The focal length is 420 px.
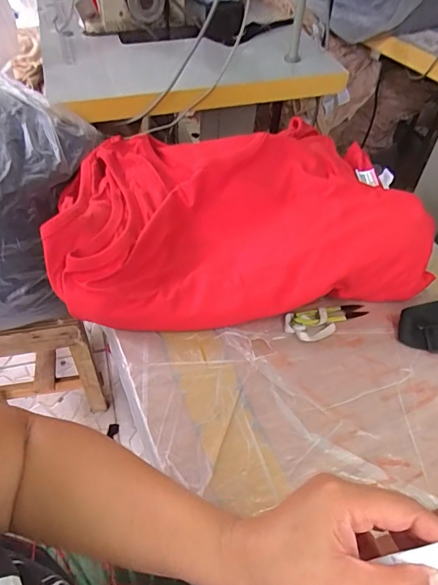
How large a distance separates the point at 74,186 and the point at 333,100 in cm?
78.0

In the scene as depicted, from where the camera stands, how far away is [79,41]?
0.880 meters

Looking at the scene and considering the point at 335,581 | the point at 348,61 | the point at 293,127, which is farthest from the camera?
the point at 348,61

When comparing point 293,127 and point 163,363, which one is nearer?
point 163,363

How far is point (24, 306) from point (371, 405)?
55.0cm

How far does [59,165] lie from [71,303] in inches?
9.92

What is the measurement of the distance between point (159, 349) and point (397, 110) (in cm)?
119.5

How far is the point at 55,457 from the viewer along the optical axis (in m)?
0.280

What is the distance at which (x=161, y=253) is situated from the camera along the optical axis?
54.4cm

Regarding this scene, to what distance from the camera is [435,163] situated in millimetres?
1093

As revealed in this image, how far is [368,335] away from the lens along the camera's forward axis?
541mm

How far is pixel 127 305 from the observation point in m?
0.496

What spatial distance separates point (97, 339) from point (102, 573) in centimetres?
90.4

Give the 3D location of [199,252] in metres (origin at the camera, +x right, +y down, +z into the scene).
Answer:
(-0.027, -0.053, 0.577)

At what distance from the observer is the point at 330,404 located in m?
0.466

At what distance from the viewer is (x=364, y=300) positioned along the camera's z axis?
57.0 cm

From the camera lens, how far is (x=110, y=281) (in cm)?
49.0

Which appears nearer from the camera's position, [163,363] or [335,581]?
[335,581]

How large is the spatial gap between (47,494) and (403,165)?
2.120m

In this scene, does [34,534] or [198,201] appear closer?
[34,534]

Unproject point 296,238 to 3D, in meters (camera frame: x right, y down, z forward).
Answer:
(0.096, -0.066, 0.545)

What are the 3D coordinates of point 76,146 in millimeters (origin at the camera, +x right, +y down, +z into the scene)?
(-222, -224, 662)

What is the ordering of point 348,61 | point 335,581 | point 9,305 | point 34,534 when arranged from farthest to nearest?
point 348,61
point 9,305
point 34,534
point 335,581
